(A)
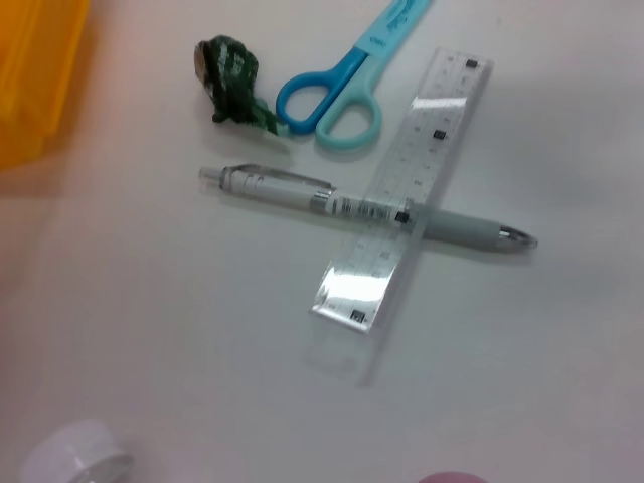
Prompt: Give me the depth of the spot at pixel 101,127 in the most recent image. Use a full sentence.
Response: Measured from the camera, the spot at pixel 101,127 in the most recent image is 12.0 inches away.

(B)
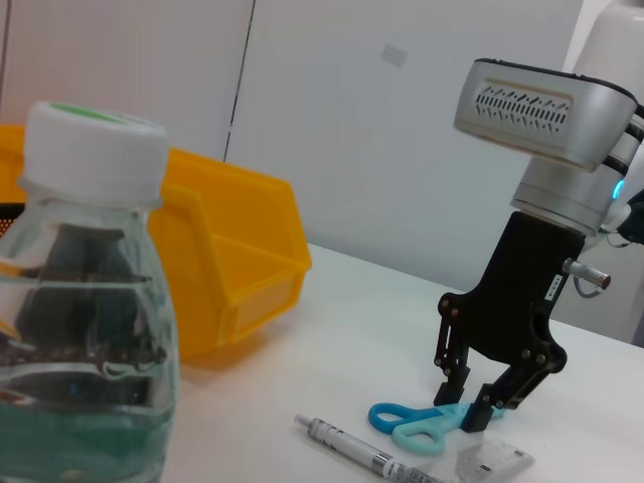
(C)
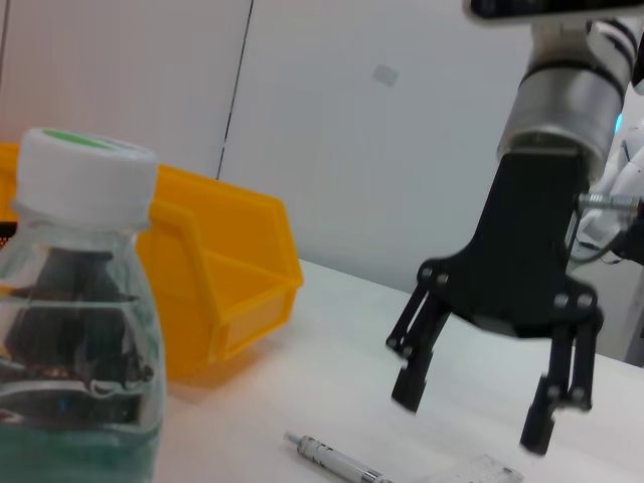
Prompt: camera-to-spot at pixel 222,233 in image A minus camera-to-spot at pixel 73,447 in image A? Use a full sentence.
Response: The depth offset of the spot at pixel 222,233 in image A relative to the spot at pixel 73,447 in image A is 1.9 inches.

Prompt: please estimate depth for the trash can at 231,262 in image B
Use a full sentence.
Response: From where the picture was taken, the trash can at 231,262 in image B is about 19.9 inches away.

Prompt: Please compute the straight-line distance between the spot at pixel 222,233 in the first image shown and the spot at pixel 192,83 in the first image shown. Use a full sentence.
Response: The spot at pixel 222,233 in the first image shown and the spot at pixel 192,83 in the first image shown sit about 3.5 inches from each other.

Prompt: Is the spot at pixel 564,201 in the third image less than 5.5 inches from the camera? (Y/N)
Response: N.

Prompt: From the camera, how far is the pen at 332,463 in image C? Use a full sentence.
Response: The estimated depth of the pen at 332,463 in image C from the camera is 14.1 inches.

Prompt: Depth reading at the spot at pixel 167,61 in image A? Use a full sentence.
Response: From where the picture was taken, the spot at pixel 167,61 in image A is about 12.6 inches away.

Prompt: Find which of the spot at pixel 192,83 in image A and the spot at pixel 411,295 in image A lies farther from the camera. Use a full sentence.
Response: When the spot at pixel 192,83 in image A and the spot at pixel 411,295 in image A are compared by camera distance, the farther is the spot at pixel 192,83 in image A.

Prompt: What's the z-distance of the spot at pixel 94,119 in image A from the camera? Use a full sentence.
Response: The image puts the spot at pixel 94,119 in image A at a depth of 12.1 inches.

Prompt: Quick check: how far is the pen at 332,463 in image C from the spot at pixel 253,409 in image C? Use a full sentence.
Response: The distance from the pen at 332,463 in image C to the spot at pixel 253,409 in image C is 2.9 inches.

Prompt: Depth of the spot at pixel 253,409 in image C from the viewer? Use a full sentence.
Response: The z-distance from the camera to the spot at pixel 253,409 in image C is 16.1 inches.

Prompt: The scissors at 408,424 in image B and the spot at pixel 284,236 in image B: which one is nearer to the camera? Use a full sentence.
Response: Weighing the scissors at 408,424 in image B against the spot at pixel 284,236 in image B for camera distance, the nearer is the scissors at 408,424 in image B.

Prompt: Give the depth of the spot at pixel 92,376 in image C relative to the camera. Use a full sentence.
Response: The depth of the spot at pixel 92,376 in image C is 6.0 inches.

